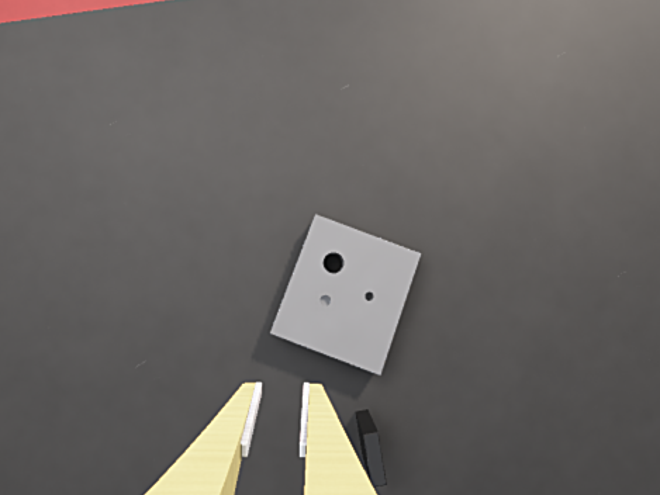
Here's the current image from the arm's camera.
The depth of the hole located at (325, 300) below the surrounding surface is 0.2 inches.
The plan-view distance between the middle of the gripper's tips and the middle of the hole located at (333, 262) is 2.4 inches.
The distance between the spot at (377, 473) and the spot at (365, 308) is 5.2 inches.
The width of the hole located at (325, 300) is 0.4 inches.
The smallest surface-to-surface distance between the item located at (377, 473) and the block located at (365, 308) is 1.4 inches.
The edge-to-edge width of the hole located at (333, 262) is 0.8 inches.
